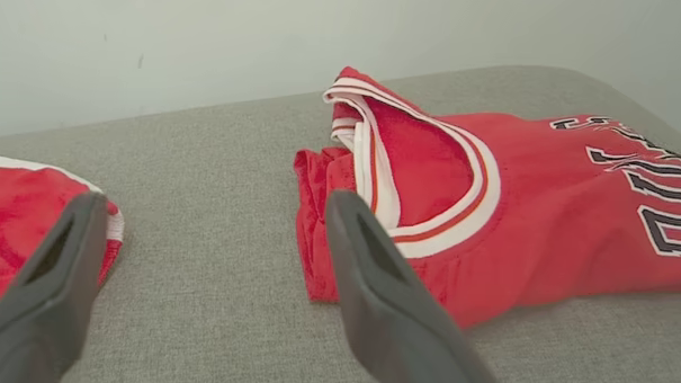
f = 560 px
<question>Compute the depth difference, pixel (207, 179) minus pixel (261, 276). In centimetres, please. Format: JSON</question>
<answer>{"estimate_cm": 7.2}</answer>
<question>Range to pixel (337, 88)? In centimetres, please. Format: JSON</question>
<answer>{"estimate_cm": 36.2}</answer>
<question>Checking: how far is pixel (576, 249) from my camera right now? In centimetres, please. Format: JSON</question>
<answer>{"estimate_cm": 28.2}</answer>
